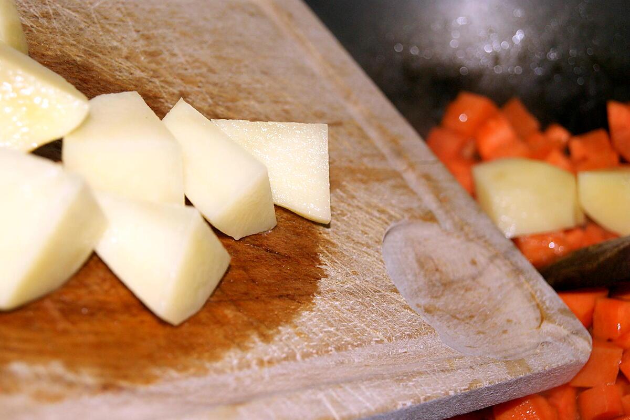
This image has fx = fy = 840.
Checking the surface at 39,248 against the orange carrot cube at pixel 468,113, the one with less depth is the surface at 39,248.
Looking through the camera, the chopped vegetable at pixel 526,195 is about 29.7cm away.
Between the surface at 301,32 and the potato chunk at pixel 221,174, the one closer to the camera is the potato chunk at pixel 221,174.
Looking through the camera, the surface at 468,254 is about 26.2cm away.
